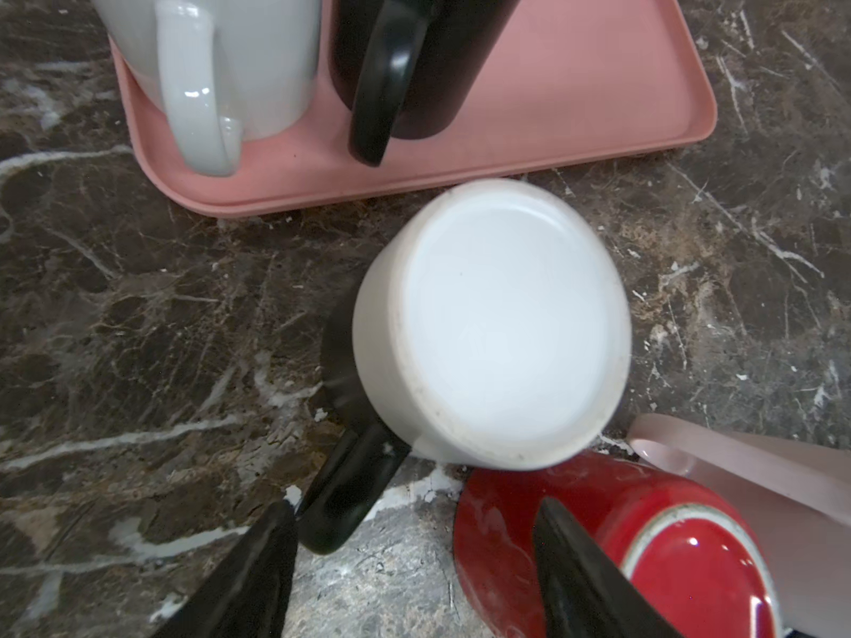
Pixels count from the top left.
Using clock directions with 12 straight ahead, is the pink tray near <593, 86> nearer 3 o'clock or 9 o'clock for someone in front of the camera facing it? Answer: 9 o'clock
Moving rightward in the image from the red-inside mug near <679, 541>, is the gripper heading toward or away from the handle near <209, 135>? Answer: Away from
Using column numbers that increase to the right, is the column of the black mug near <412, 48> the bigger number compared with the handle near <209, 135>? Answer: Yes
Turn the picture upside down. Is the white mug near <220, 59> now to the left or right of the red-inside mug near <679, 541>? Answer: Right
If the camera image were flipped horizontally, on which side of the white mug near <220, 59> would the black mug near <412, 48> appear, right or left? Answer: Left
